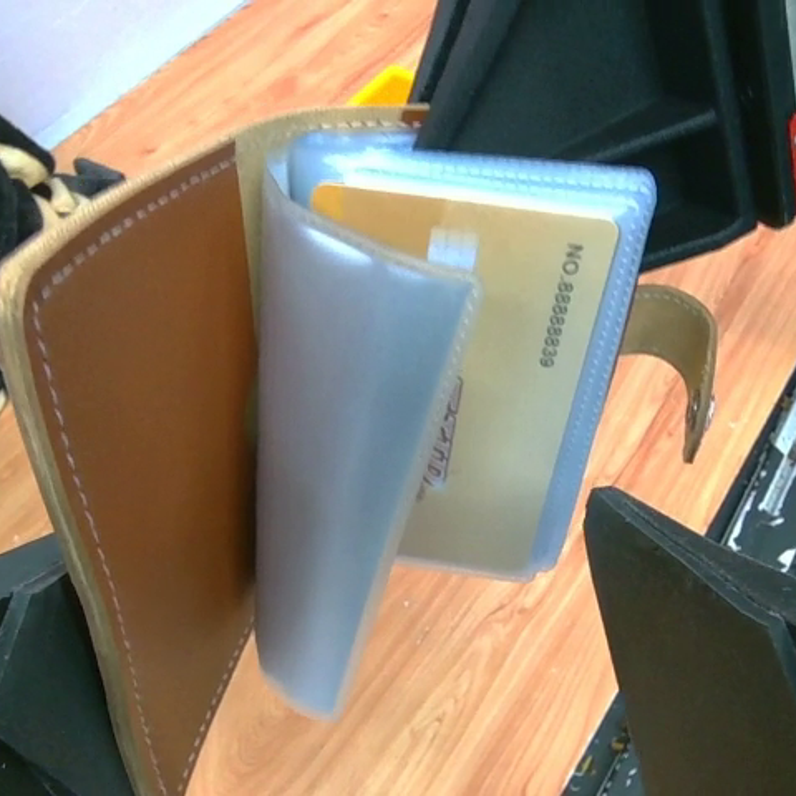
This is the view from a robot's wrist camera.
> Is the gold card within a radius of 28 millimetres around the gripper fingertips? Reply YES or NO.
NO
